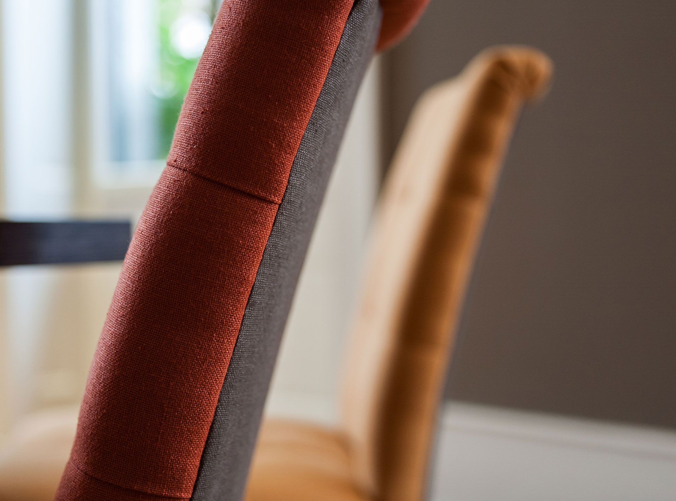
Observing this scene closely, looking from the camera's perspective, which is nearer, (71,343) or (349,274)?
(349,274)

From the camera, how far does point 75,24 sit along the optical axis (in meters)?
2.48

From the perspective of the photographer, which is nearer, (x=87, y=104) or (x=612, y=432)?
(x=612, y=432)

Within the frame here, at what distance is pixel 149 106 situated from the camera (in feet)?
8.83

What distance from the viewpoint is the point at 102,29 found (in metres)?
2.56

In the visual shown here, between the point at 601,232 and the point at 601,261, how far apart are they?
0.07 metres

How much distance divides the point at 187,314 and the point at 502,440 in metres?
1.44

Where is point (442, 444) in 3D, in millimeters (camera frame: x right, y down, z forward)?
(295, 546, 1673)

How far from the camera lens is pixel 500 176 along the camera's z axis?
0.75m

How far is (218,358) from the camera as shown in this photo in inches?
13.5

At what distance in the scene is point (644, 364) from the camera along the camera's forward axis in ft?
4.66

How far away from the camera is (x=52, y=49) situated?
2.36 meters

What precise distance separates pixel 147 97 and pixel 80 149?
1.32ft

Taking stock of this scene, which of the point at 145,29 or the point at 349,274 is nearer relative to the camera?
the point at 349,274

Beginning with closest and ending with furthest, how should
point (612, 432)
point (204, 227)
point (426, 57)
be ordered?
point (204, 227) < point (612, 432) < point (426, 57)

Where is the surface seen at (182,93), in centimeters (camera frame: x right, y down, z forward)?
(-70, -70, 268)

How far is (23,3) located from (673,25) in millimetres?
2147

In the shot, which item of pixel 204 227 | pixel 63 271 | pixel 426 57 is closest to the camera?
pixel 204 227

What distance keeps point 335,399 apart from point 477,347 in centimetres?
55

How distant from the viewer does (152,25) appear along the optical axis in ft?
8.74

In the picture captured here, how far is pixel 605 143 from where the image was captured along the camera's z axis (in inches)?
57.8

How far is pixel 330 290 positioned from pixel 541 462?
2.62 ft

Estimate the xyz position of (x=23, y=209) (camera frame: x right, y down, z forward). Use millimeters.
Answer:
(-1160, -151, 2189)
